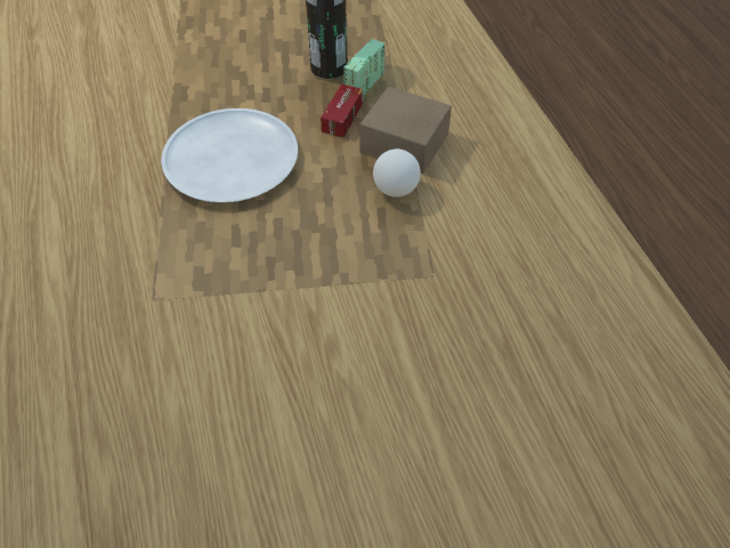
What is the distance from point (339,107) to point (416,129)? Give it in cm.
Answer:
About 12.1 centimetres
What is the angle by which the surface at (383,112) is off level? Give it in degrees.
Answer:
About 0°
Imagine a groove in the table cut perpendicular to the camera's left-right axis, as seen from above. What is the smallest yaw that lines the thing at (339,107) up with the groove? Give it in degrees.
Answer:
About 20°
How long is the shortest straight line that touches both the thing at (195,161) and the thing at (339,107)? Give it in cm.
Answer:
About 3.9 centimetres
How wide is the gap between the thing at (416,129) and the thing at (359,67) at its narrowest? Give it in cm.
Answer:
About 4.8 centimetres
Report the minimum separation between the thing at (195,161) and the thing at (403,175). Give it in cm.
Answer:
About 10.2 centimetres
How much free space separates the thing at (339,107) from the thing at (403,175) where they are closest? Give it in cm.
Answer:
About 8.7 centimetres
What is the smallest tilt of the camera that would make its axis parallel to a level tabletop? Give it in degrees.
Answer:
About 52°
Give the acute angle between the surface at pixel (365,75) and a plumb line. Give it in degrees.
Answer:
About 0°
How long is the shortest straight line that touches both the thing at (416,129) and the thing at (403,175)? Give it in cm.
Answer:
About 1.1 centimetres
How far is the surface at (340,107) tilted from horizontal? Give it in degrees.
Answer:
About 0°
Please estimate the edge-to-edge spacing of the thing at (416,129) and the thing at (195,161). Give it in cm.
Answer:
About 7.9 centimetres
